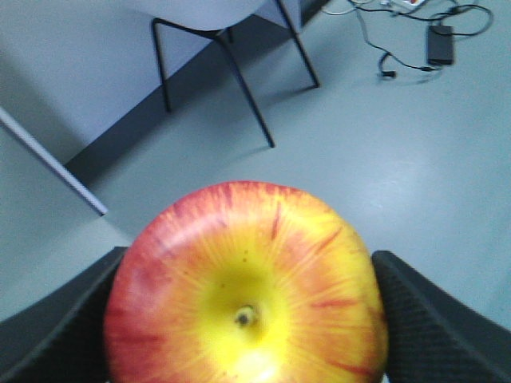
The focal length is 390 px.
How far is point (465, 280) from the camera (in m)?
1.157
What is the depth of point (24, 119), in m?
1.410
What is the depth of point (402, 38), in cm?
171.3
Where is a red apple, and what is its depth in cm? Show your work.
Pixel: (246, 288)
Opposite edges: (114, 282), (376, 282)
Size in the image = 376 − 114 = 262 px
Actual size ≈ 6.6 cm
Distance from the camera = focal length × actual size ÷ size in the image = 390 × 6.6 ÷ 262 = 9.8 cm
